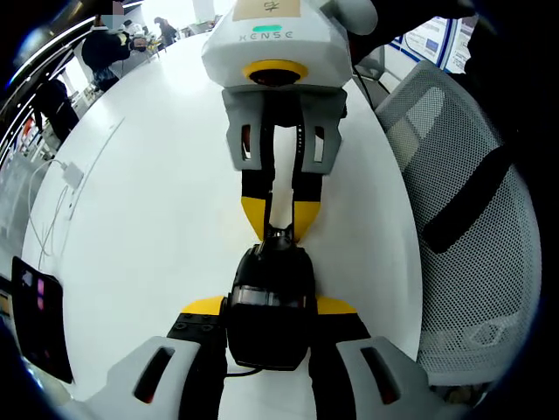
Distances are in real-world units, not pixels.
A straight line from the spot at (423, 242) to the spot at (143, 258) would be 358 mm long.
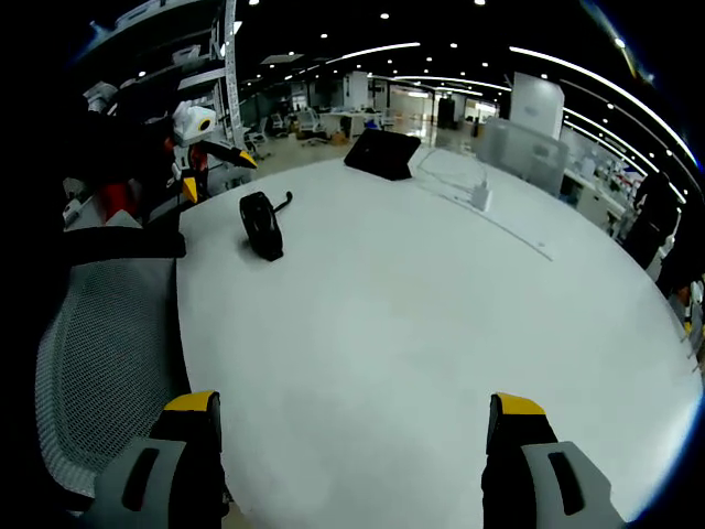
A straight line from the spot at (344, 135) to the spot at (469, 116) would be 3160 mm long.
